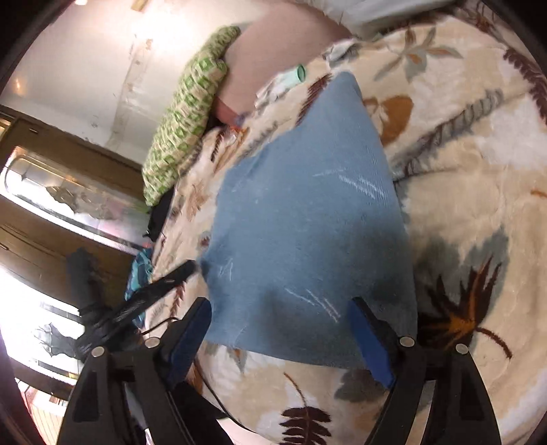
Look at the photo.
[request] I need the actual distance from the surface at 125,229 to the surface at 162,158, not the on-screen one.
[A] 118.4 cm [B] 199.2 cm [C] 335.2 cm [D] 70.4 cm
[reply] D
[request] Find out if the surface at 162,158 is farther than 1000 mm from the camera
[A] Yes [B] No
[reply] B
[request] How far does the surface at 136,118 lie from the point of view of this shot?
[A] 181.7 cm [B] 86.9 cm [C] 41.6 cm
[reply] B
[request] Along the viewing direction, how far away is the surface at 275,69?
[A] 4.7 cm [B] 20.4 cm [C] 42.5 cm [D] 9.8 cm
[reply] C
